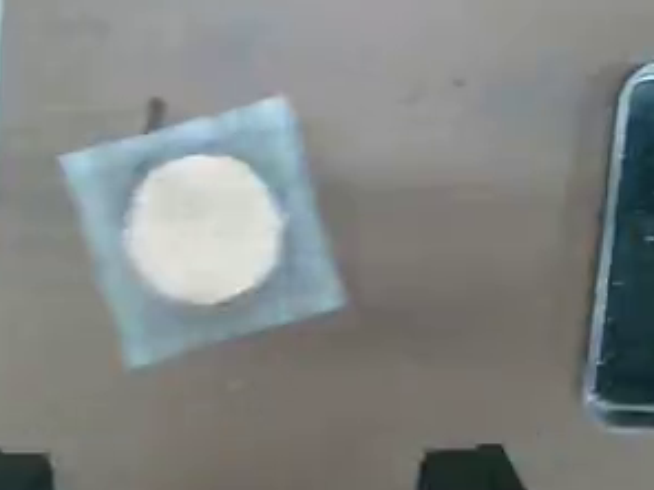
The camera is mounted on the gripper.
depth to point x=553, y=107 = 23 inches
3D distance between point x=244, y=115 and point x=549, y=186 = 10 inches
point x=244, y=115 depth estimate = 18 inches
distance camera to point x=197, y=369 = 24 inches
depth reading for point x=32, y=226 = 23 inches
point x=491, y=435 depth value = 25 inches
